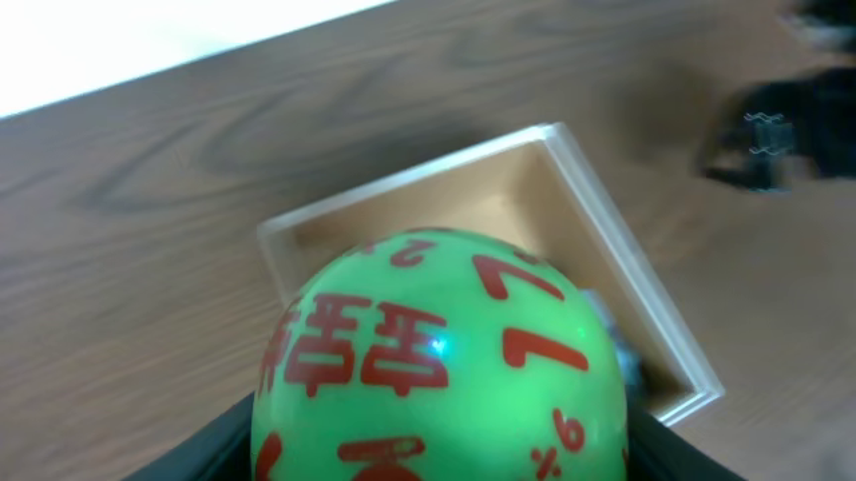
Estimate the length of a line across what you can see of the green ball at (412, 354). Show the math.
True size ≈ 5.5 cm
Edges: (265, 354), (615, 354)
Size in the image = 615 - 265 = 350 px
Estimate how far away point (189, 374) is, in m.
0.306
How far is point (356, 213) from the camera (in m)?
0.274
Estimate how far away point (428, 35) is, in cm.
43.1
